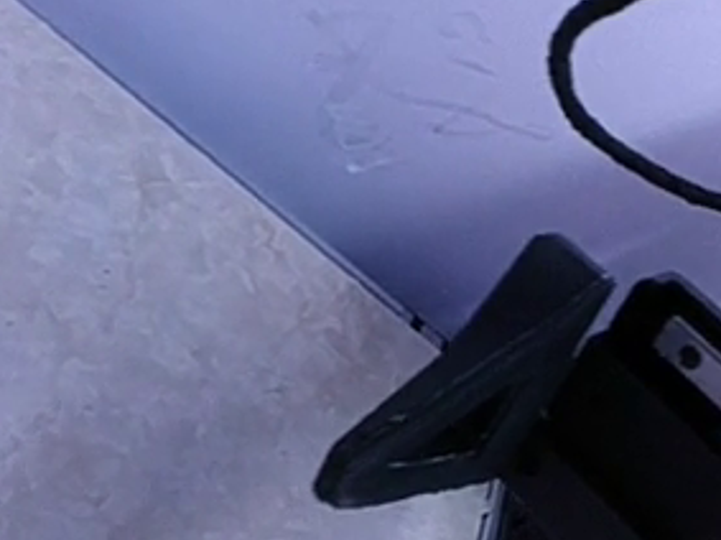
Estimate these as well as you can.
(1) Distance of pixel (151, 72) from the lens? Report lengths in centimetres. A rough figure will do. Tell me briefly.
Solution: In camera coordinates, pixel (151, 72) has a depth of 70cm.
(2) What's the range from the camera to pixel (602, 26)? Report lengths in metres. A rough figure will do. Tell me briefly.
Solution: Along the camera's viewing axis, pixel (602, 26) is 0.60m out.
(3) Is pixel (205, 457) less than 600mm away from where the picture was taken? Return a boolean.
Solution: True
